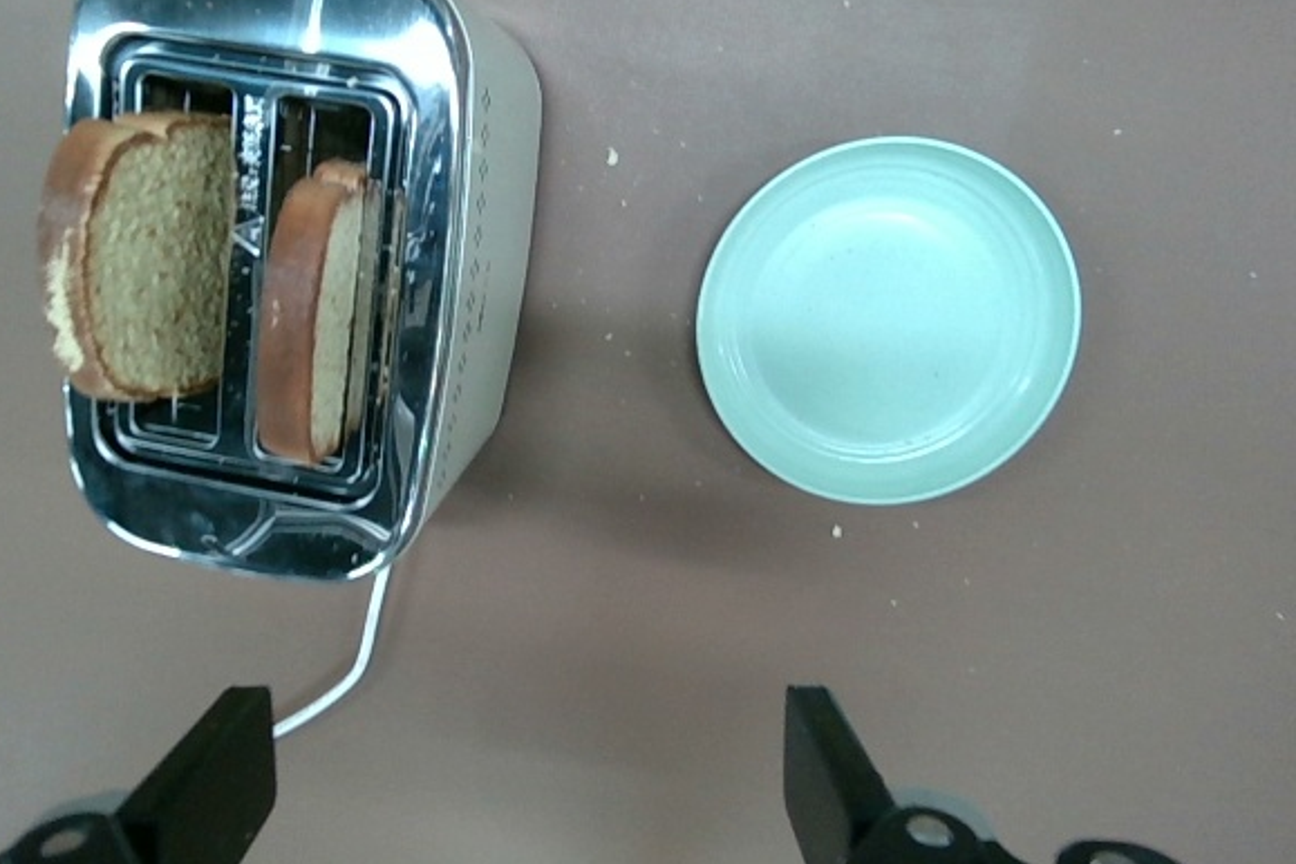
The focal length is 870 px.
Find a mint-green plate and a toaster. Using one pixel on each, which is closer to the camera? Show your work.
Mint-green plate: at (889, 298), depth ≈ 47.5 cm
Toaster: at (334, 52), depth ≈ 30.1 cm
Compare the depths: 30.1 < 47.5
Closer: toaster
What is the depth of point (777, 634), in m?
0.536
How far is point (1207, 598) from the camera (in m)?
0.505
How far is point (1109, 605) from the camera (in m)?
0.511
